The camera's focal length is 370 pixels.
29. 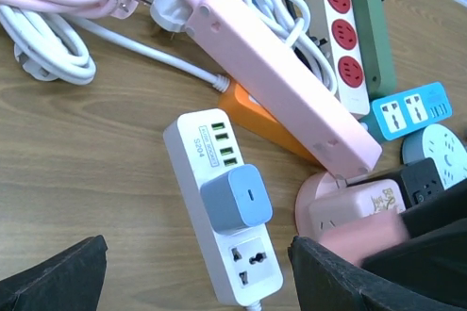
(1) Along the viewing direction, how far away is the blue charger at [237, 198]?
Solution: around 9.7 inches
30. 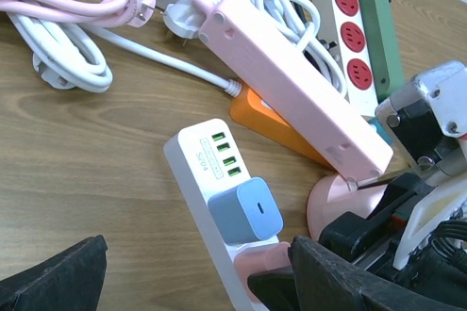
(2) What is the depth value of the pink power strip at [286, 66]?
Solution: around 11.3 inches
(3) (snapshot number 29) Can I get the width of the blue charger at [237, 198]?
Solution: around 1.9 inches
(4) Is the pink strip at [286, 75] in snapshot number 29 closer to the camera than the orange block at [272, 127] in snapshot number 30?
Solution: yep
